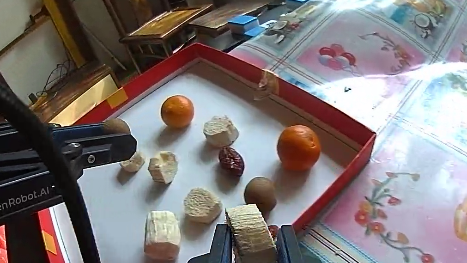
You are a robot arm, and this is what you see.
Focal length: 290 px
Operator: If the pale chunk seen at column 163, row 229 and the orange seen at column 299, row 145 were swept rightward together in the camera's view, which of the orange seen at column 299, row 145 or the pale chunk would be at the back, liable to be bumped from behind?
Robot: the pale chunk
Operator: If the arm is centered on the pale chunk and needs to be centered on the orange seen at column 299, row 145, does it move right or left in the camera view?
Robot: right
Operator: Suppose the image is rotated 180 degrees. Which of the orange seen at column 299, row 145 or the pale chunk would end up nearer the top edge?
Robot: the pale chunk
